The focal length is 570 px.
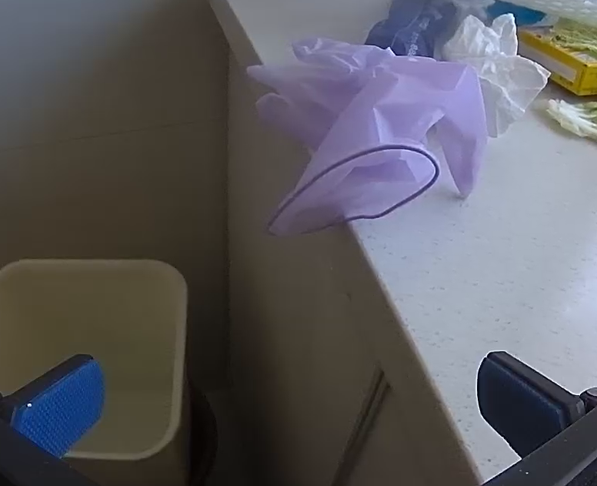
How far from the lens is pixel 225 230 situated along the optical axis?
730 millimetres

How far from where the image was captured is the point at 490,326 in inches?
8.81

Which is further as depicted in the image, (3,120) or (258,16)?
(3,120)

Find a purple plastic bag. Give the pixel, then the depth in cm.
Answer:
[383,136], 22.1 cm

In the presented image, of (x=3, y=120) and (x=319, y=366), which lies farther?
(x=3, y=120)

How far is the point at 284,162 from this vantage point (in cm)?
43.2

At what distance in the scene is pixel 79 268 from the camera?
1.874 ft

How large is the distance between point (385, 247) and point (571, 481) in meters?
0.187

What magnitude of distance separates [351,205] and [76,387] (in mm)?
156

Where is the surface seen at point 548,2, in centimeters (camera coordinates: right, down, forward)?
(17.8, -16.8, 35.5)

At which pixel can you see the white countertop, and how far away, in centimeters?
(545,244), 26.0 centimeters

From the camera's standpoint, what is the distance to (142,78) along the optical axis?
0.554 metres

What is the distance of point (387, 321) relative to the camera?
235mm

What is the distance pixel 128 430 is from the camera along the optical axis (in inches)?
26.06

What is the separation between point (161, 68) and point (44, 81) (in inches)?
4.78

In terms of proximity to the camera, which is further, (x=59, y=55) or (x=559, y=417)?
(x=59, y=55)

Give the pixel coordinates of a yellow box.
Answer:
[575,59]

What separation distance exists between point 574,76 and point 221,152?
407 millimetres

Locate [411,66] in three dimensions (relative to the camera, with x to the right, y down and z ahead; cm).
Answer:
(4.9, -7.6, 23.9)

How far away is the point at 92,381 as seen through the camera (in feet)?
0.386
